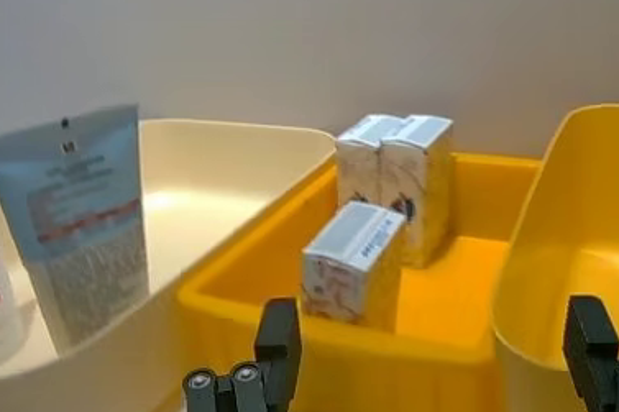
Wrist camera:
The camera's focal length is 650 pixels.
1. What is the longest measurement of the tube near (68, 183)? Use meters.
Somewhere around 0.104 m.
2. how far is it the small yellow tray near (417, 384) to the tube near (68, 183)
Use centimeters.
That's roughly 19.5 cm.
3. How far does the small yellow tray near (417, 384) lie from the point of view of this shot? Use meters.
0.308 m.
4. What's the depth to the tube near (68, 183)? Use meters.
It's 0.312 m away.
